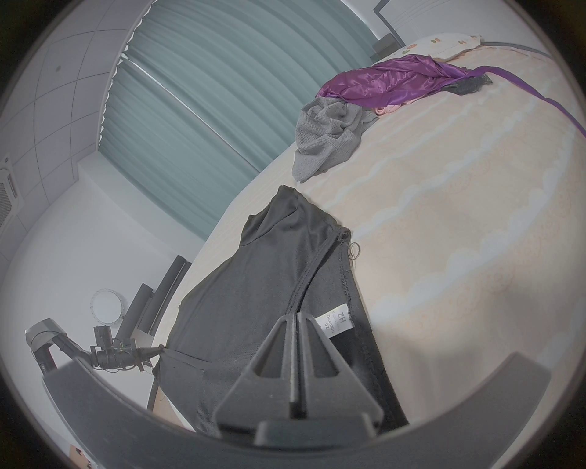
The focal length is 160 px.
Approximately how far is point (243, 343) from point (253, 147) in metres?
1.628

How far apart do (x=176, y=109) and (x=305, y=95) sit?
1.313m

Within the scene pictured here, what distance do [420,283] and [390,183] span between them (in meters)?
0.114

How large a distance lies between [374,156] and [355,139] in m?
0.080

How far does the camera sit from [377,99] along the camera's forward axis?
26.0cm

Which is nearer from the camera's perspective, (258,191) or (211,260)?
(211,260)

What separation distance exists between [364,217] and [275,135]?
1487 mm

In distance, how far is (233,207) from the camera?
3.343ft

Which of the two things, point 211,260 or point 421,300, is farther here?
point 211,260

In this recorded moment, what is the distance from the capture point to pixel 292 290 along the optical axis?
0.506 ft

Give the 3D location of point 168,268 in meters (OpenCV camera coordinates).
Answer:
(-1.841, 0.509, 1.950)

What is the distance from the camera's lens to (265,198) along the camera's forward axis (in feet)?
1.582

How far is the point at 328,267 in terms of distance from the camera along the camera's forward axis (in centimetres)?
14.3

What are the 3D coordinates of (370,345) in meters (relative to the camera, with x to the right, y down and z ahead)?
(0.049, 0.069, 0.080)

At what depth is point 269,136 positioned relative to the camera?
1.323m

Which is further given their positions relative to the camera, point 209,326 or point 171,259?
point 171,259

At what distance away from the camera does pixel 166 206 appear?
6.616 feet

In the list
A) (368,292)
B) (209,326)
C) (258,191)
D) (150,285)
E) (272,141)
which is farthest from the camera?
(150,285)

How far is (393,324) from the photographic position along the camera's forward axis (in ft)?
0.255

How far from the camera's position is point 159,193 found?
186.0cm

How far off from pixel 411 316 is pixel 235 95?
173.1 centimetres

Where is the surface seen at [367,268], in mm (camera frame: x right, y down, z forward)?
(60, 27, 116)

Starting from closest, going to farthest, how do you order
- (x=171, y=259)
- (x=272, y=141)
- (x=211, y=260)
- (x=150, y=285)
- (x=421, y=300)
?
(x=421, y=300) → (x=211, y=260) → (x=272, y=141) → (x=150, y=285) → (x=171, y=259)
